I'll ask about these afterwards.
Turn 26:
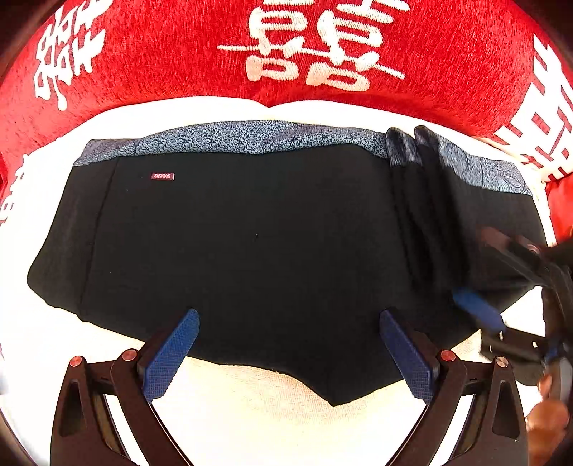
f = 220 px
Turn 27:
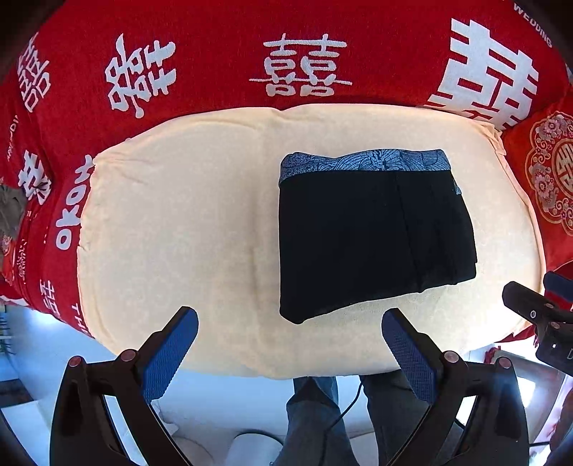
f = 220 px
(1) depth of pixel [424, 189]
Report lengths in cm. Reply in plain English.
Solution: From where the picture was taken, pixel [424, 189] is about 25.5 centimeters away.
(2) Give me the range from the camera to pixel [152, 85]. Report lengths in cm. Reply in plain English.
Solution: The camera sees pixel [152, 85] at a depth of 31.0 centimeters.
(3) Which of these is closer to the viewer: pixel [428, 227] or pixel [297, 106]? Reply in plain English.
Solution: Of pixel [428, 227] and pixel [297, 106], the one in front from the camera's view is pixel [428, 227].
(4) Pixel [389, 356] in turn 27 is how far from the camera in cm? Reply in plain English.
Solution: The distance between the camera and pixel [389, 356] in turn 27 comes out to 30.8 centimeters.
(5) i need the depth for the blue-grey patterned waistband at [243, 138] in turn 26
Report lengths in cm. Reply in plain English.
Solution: The estimated depth of the blue-grey patterned waistband at [243, 138] in turn 26 from the camera is 16.4 centimeters.
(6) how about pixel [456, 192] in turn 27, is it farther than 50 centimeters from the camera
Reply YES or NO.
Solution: NO
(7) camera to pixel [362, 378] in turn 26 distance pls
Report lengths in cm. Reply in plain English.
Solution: The image puts pixel [362, 378] in turn 26 at a depth of 11.5 centimeters.
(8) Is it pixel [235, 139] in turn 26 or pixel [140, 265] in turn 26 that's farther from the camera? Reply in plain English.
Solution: Comparing pixel [140, 265] in turn 26 and pixel [235, 139] in turn 26, the more distant object is pixel [235, 139] in turn 26.
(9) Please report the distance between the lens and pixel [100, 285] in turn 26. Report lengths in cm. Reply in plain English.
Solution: The distance between the camera and pixel [100, 285] in turn 26 comes out to 12.9 centimeters.
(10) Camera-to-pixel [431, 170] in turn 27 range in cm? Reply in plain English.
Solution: The camera sees pixel [431, 170] in turn 27 at a depth of 25.7 centimeters.
